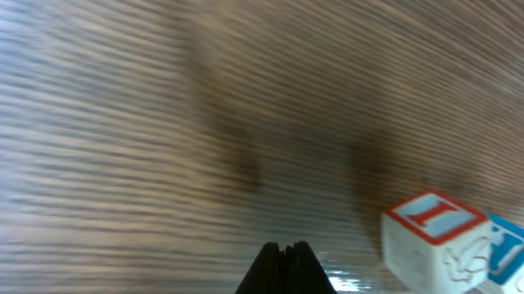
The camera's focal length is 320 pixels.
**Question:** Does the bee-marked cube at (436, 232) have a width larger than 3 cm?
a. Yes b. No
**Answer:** a

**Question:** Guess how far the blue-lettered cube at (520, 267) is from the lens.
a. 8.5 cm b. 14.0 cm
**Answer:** b

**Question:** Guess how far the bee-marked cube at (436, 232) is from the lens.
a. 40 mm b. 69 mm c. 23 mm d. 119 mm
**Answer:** d

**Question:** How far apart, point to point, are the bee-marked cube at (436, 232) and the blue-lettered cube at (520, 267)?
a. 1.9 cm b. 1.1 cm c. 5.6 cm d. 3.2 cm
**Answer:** c

